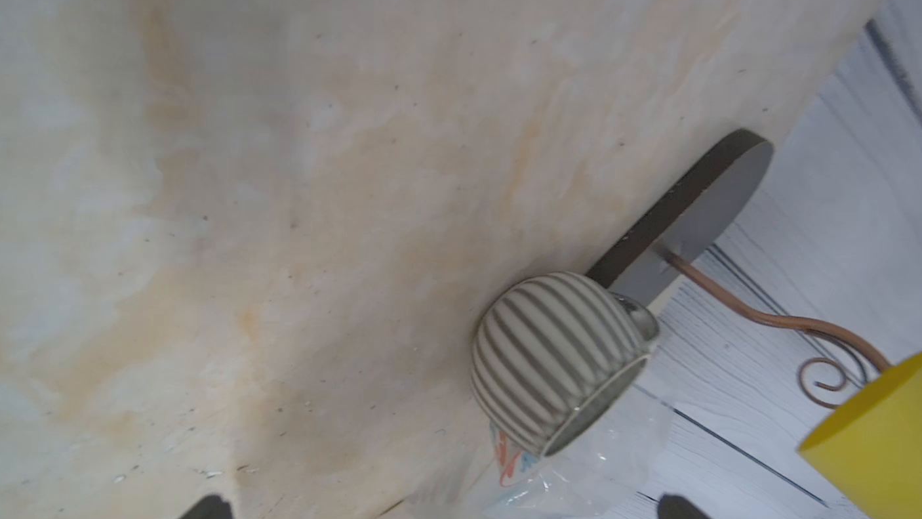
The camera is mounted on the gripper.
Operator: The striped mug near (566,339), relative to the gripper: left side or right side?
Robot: right
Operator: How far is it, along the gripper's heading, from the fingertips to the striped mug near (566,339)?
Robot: Around 0.127 metres to go.
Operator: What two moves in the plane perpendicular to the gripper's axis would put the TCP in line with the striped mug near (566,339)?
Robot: Go 0.071 metres to the right and 0.051 metres down.
